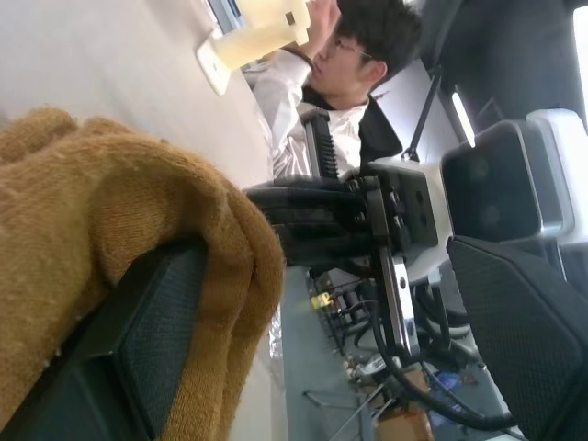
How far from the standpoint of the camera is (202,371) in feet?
0.306

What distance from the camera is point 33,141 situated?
0.249 ft

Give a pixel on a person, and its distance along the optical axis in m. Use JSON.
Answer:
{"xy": [340, 64], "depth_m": 0.854}

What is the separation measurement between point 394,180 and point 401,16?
80.7cm

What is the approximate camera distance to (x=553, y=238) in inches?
4.65

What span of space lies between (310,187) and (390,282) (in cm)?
5.2

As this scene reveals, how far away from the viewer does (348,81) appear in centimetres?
87.7

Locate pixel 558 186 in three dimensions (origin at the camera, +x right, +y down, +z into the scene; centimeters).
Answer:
(8.6, -1.3, 11.6)

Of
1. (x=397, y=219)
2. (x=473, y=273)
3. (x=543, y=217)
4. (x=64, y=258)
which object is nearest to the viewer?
(x=64, y=258)

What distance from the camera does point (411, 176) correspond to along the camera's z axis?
0.159 m

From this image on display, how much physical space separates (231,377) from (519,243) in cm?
10.6

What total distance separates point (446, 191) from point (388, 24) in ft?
2.582

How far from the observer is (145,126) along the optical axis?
0.209 meters

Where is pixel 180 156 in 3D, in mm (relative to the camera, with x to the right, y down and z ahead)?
(-27, -16, 85)

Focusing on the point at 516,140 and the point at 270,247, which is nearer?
the point at 270,247

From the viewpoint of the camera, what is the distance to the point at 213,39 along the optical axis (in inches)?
15.77

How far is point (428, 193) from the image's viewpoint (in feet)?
0.511

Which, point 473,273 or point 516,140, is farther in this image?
point 516,140
